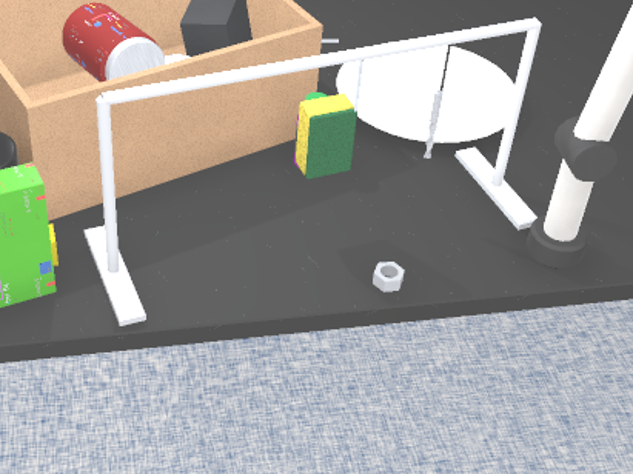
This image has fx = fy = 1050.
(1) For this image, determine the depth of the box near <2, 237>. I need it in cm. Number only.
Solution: 110
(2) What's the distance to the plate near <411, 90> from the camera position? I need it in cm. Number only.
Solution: 154
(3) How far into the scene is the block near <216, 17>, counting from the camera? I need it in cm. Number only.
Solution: 134
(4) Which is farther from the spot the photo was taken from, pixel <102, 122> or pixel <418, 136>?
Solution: pixel <418, 136>
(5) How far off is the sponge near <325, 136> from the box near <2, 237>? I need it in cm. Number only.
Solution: 38
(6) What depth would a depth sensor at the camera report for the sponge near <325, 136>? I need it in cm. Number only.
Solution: 120
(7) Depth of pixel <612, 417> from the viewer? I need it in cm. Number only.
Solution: 204
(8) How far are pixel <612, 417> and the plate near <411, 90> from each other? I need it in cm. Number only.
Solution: 86
